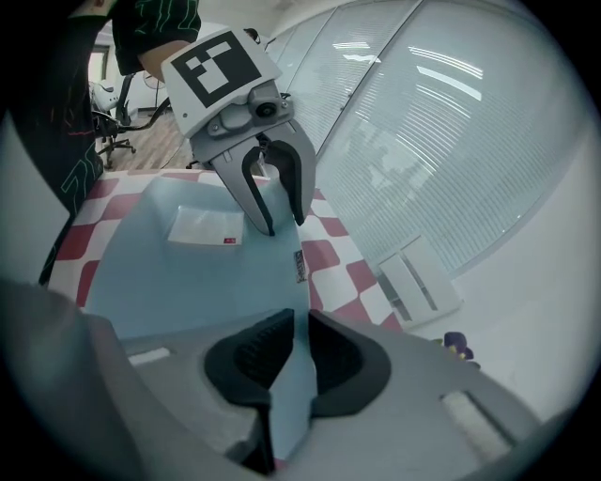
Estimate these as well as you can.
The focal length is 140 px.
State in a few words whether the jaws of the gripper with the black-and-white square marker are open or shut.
slightly open
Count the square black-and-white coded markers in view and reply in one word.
one
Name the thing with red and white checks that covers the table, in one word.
tablecloth
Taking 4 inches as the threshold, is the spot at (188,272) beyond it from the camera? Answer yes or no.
Yes
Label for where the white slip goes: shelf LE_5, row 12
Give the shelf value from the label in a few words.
shelf LE_5
